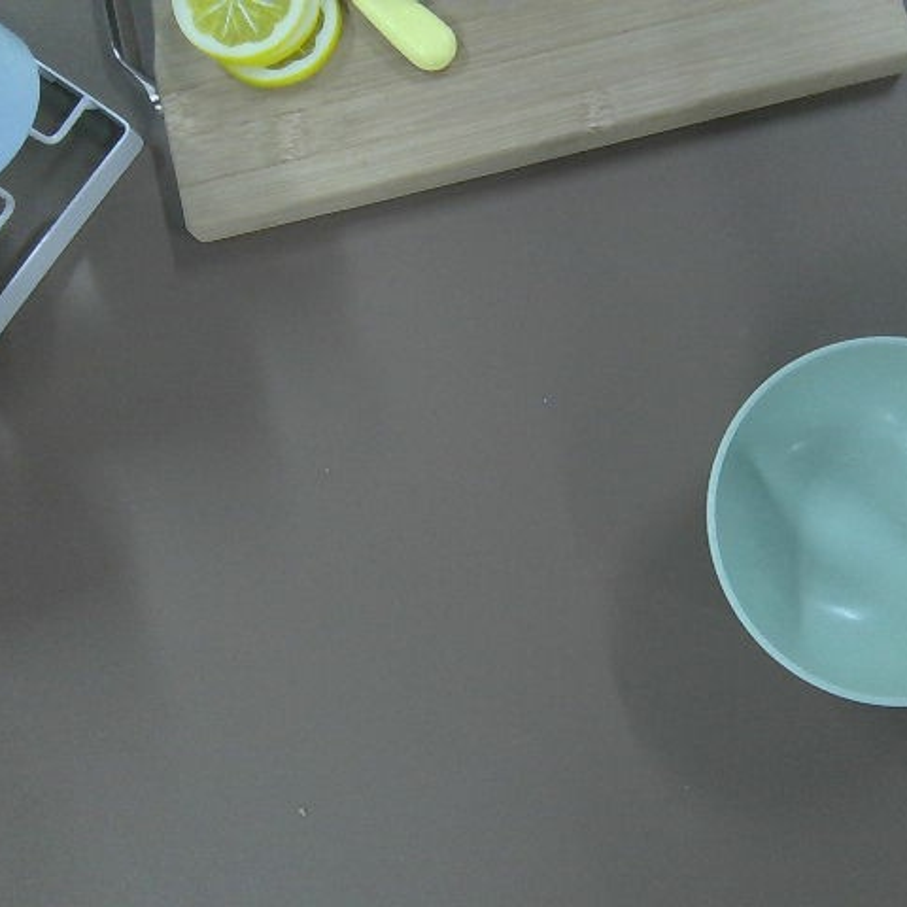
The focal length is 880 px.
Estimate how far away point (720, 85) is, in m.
0.383
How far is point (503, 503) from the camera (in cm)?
38.2
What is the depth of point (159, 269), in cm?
39.6
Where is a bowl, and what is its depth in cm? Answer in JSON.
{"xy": [894, 509], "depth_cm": 37.7}
